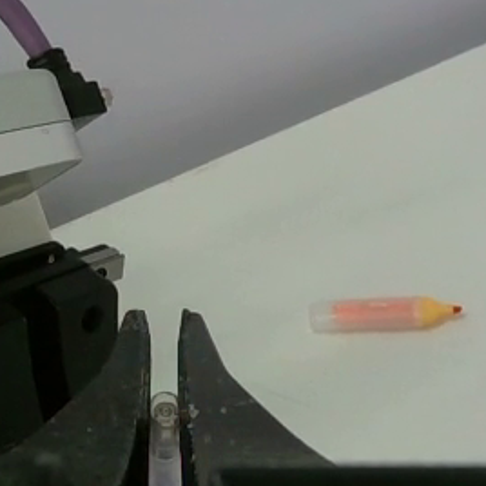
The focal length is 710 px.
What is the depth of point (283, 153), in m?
0.673
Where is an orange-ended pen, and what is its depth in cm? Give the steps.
Location: (390, 312)
Edge pixels: (310, 317), (461, 311)
Size in the image = sqrt((461 - 310)^2 + (317 - 311)^2) = 151 px
Physical size ≈ 10.2 cm
Depth = focal length * physical size / size in the image = 710 * 10.2 / 151 = 48.0 cm
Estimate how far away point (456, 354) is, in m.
0.465
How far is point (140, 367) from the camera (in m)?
0.114
